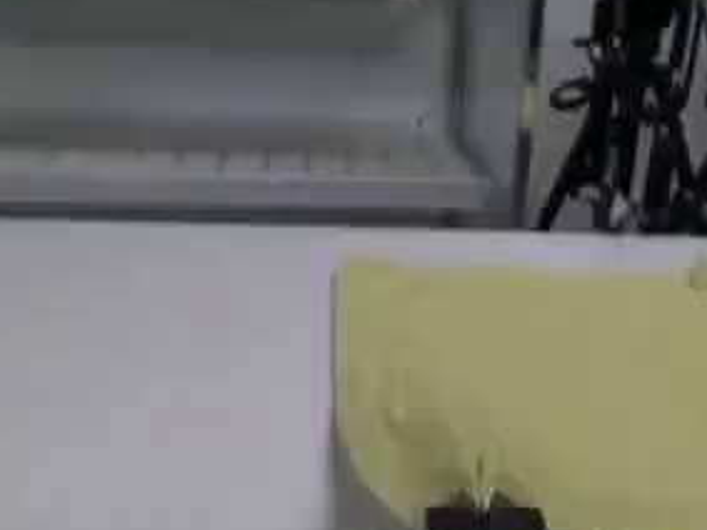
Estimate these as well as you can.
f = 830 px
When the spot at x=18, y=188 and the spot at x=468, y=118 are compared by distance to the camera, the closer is the spot at x=18, y=188.
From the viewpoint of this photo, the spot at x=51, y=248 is 63.4 centimetres away.
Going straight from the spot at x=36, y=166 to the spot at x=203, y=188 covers 22.6 centimetres.
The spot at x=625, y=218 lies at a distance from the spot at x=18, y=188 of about 85.1 centimetres.
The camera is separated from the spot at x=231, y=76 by 143.4 centimetres.
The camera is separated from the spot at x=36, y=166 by 113.7 centimetres.
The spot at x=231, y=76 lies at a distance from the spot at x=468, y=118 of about 42.4 centimetres.
